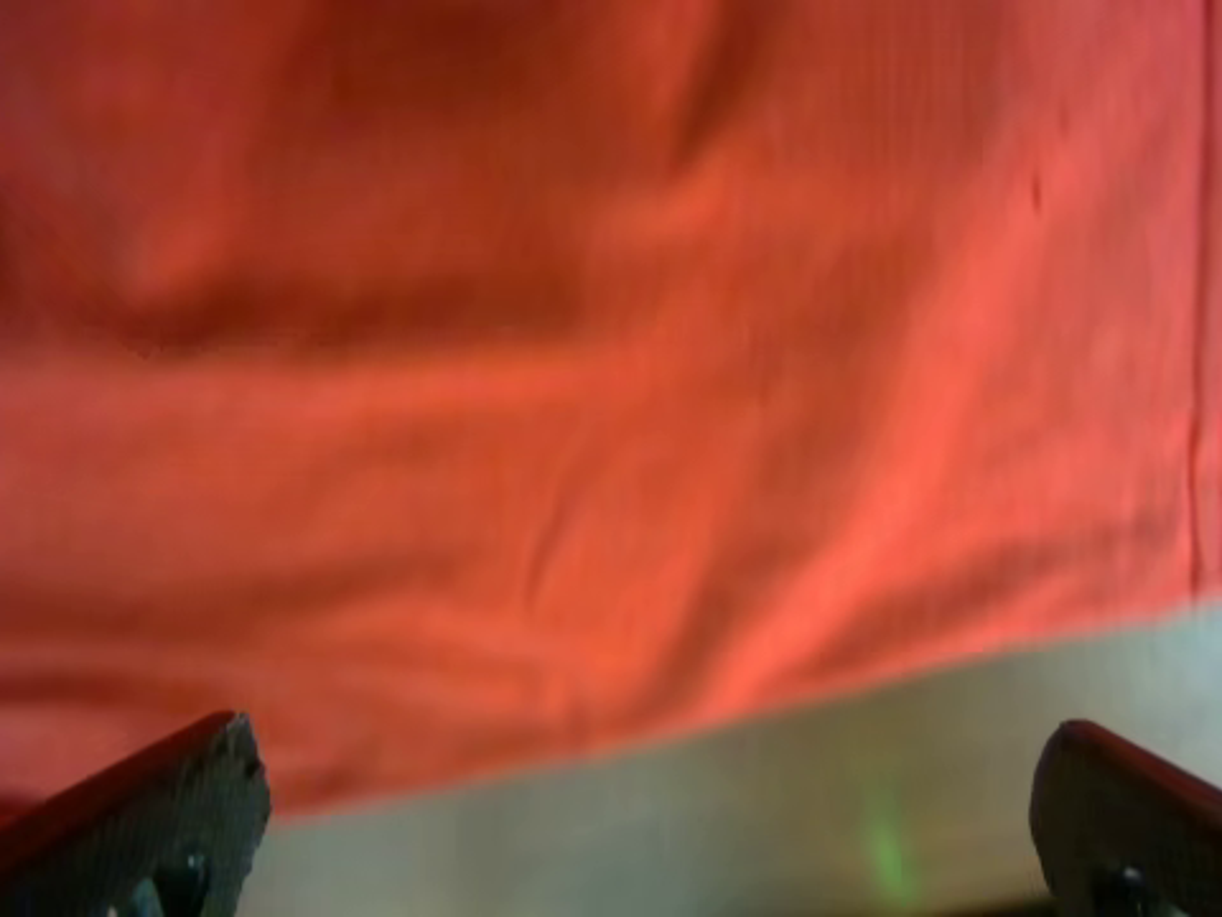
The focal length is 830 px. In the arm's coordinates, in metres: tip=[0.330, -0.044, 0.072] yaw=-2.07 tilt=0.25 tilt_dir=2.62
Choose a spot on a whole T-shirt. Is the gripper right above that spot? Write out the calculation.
Whole T-shirt: at (518, 383)
Going straight down, the gripper lands at: (653, 375)
Gap right in the picture ~ -0.026 m
Gap up in the picture ~ -0.003 m
Picture right, in the arm's axes = (cos(yaw), sin(yaw)) = (cos(-2.07), sin(-2.07)) = (-0.479, -0.878)
Picture up, in the arm's axes = (-sin(yaw), cos(yaw)) = (0.878, -0.479)
Move = gap right * picture right + gap up * picture up = -0.026 * (-0.479, -0.878) + (-0.003) * (0.878, -0.479) = (0.010, 0.024) m
Target = tip + move = (0.330, -0.044) + (0.010, 0.024) = (0.340, -0.020) m
Length of the move = sqrt(0.010**2 + 0.024**2) = 0.026 m
Lined up (within 0.02 m)? 0.026 >= 0.02, so no
